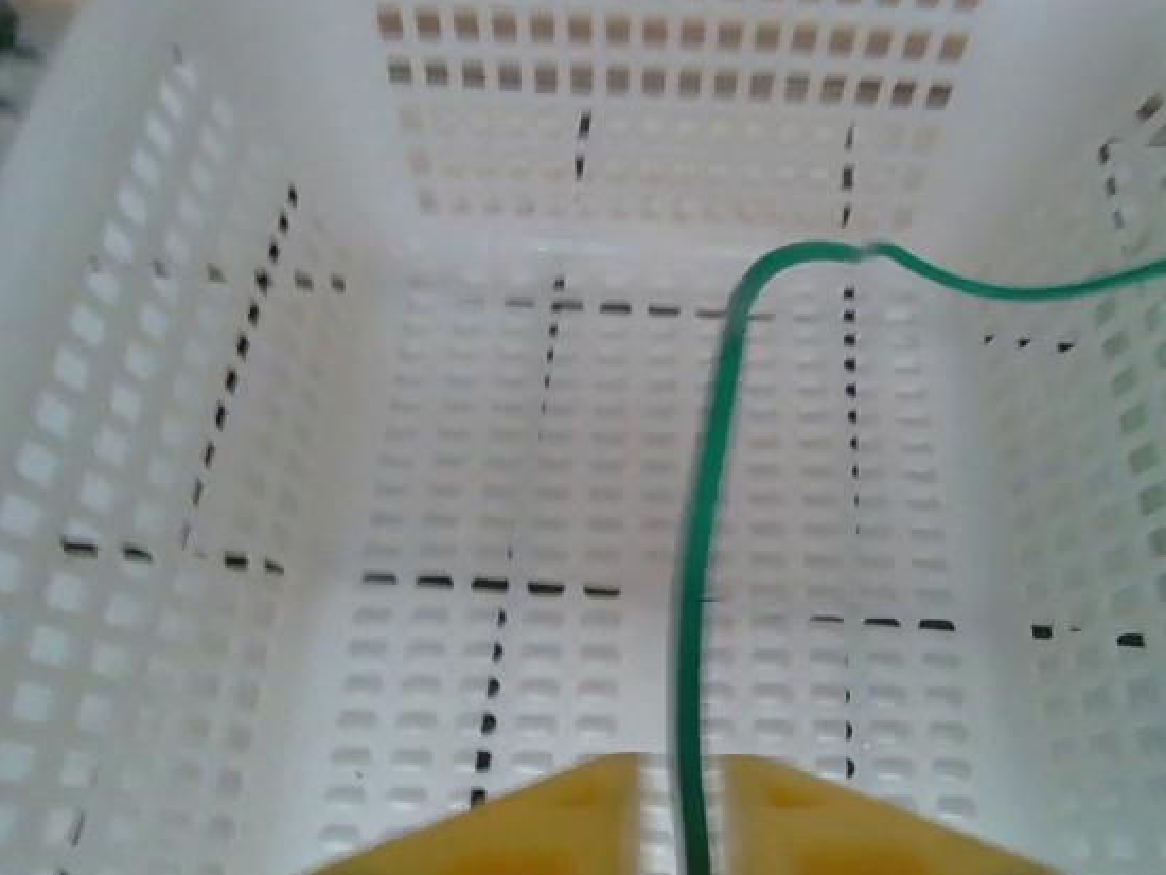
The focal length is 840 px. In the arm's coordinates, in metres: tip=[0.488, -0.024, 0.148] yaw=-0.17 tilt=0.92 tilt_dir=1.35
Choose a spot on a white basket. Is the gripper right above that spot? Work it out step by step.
White basket: pixel (369, 261)
Where the gripper would land: (644, 849)
Gap right in the image ≈ -0.092 m
Gap up in the image ≈ 0.170 m
Image right, in the arm's axes = (cos(yaw), sin(yaw)) = (cos(-0.17), sin(-0.17)) = (0.986, -0.169)
Image up, in the arm's axes = (-sin(yaw), cos(yaw)) = (0.169, 0.986)
Move = gap right × image right + gap up × image up = -0.092 × (0.986, -0.169) + 0.170 × (0.169, 0.986) = (-0.062, 0.183) m
New position = tip + move = (0.488, -0.024) + (-0.062, 0.183) = (0.426, 0.159) m
Length of the move = √((-0.062)² + 0.183²) = 0.193 m
Lined up (within 0.02 m)? 0.193 ≥ 0.02, so no
